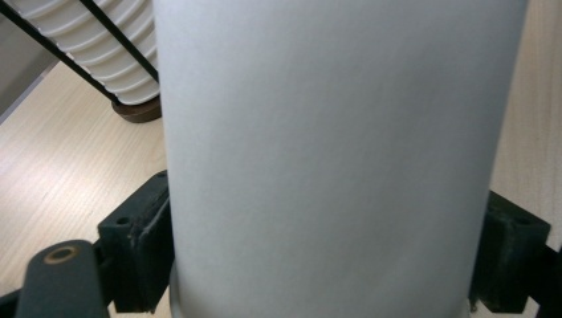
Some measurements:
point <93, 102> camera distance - 321 mm
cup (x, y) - <332, 159>
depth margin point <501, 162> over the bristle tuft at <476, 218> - No bristle tuft in this image
